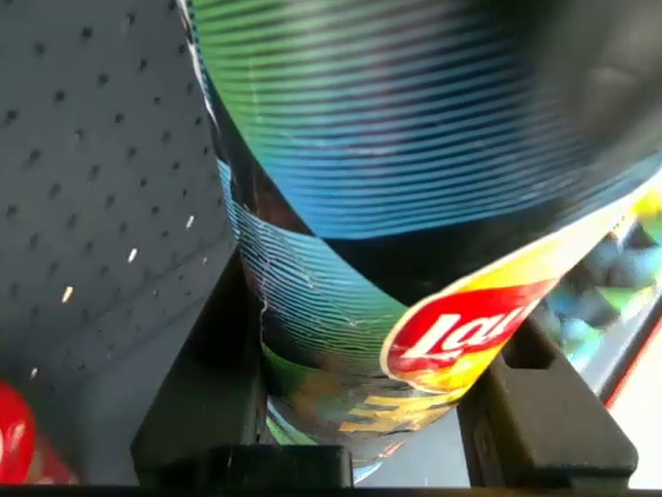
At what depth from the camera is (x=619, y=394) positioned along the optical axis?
1.088 feet

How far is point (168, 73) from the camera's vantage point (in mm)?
236

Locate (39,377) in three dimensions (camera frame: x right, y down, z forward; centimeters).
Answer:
(-19.8, 8.8, 29.7)

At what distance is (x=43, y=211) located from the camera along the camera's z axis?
0.753 ft

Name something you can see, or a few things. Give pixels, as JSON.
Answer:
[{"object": "can", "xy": [429, 207]}]

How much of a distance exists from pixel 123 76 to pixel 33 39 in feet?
0.14

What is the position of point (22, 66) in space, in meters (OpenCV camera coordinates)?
(-0.131, -0.077, 0.186)

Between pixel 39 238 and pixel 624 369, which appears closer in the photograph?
pixel 39 238

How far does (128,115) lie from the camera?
23.3 centimetres

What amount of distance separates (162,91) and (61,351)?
7.39 inches

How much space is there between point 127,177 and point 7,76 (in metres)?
0.08

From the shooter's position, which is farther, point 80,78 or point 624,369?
point 624,369

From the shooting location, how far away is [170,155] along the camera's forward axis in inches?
10.44

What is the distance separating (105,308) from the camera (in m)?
0.30

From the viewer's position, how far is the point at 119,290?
30.1 centimetres

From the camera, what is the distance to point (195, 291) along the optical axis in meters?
0.37

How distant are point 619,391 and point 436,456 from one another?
148 mm

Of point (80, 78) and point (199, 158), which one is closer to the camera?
point (80, 78)
